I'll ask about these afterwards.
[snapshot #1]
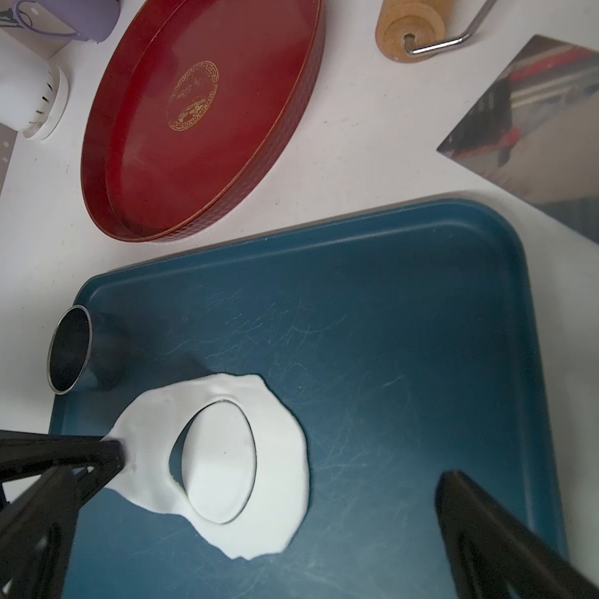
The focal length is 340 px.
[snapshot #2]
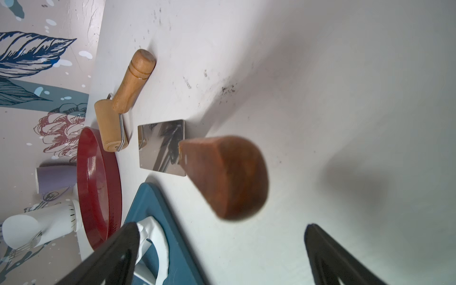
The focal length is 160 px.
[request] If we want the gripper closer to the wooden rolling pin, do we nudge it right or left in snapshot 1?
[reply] Right
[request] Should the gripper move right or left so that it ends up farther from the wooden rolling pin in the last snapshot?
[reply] Right
